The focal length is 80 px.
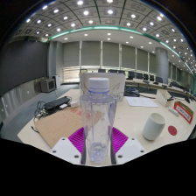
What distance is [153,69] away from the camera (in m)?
5.036

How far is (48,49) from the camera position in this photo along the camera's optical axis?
9.474 ft

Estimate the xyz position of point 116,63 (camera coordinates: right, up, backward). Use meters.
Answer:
(1.277, 2.379, -4.856)

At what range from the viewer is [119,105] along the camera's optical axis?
1.806ft

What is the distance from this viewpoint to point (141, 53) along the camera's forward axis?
457.1cm

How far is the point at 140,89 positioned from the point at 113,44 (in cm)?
413.4

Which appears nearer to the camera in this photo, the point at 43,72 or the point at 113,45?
the point at 43,72

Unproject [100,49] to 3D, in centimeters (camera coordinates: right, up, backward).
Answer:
(11.4, 323.5, -440.8)

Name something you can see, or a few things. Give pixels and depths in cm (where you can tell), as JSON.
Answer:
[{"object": "white cup", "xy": [154, 127], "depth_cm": 20.5}, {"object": "white sheet", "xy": [140, 101], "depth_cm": 60.8}, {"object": "clear plastic bottle", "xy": [97, 122]}, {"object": "table", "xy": [30, 132]}]

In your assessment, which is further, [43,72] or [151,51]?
[151,51]

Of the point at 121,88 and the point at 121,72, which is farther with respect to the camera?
the point at 121,72

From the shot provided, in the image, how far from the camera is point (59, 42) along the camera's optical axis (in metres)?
3.270

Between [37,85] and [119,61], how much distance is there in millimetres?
5276

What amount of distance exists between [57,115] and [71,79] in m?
5.011

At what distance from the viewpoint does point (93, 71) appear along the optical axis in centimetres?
488.9

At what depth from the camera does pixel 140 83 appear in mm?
1757

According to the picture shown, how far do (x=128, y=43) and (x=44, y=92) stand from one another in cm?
588.0

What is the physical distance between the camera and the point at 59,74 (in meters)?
4.201
